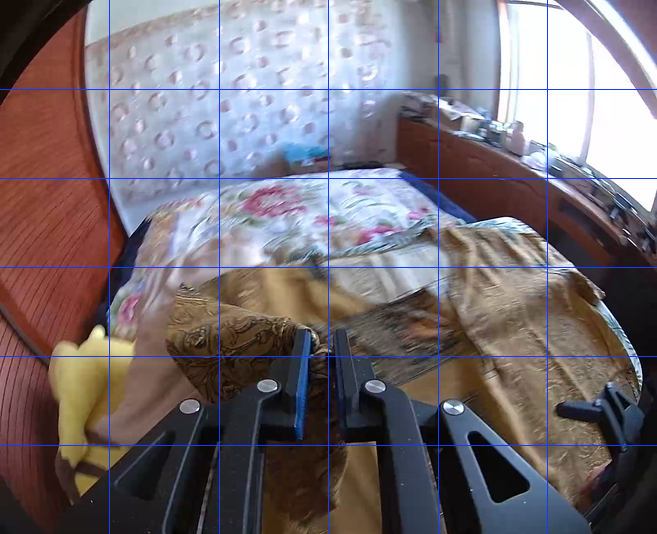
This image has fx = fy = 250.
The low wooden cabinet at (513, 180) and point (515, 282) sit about 121 cm from each other.
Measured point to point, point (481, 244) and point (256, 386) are 39 cm apart.
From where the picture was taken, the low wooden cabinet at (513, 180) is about 103 cm away.
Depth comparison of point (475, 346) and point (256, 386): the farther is point (475, 346).
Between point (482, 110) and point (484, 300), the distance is 186 cm.
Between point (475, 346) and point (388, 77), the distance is 211 cm.
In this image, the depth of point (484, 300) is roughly 26 cm.
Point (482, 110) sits 126 cm from the camera.
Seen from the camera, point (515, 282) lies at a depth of 28 cm.
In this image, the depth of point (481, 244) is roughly 34 cm.
